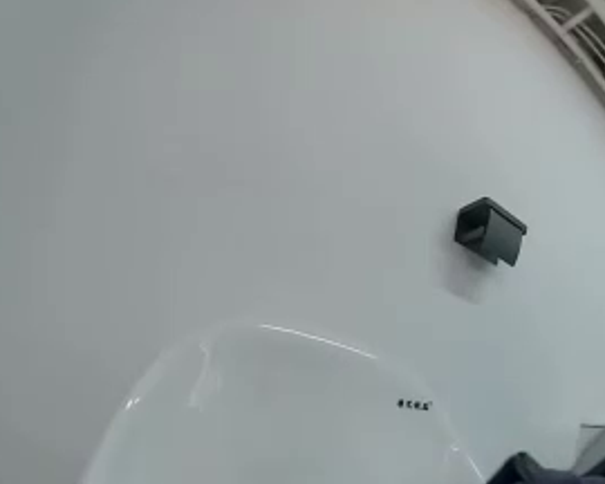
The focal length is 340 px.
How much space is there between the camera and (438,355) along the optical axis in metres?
0.706

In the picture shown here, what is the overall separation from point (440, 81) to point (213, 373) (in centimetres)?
105.1

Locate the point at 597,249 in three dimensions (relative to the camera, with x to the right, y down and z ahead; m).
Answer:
(1.190, -0.040, 1.076)

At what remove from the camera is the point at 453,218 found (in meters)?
0.843

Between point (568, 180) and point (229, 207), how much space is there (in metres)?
1.266

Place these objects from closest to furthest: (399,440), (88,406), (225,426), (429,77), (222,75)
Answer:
(225,426) < (399,440) < (88,406) < (222,75) < (429,77)

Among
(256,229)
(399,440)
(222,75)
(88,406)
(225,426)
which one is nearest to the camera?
(225,426)

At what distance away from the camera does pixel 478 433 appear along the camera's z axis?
0.668 metres

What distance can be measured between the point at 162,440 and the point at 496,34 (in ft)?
5.573

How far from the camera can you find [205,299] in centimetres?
61.4

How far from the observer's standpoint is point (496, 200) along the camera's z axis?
923 mm

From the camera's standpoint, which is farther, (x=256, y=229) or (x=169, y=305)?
(x=256, y=229)

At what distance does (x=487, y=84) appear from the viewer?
109.0 cm

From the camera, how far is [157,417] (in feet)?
0.848

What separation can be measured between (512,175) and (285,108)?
2.391 feet

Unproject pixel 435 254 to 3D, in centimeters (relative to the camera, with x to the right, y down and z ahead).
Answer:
(32.2, 2.1, 79.1)

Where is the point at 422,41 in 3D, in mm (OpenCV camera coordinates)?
(346, -671, 1035)

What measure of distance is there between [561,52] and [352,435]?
2.185 metres

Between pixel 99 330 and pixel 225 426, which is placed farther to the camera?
pixel 99 330

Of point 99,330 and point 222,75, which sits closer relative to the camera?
point 99,330

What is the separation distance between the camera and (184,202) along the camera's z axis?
661 millimetres

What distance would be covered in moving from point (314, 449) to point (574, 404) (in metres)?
1.063

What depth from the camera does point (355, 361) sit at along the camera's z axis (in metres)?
0.372
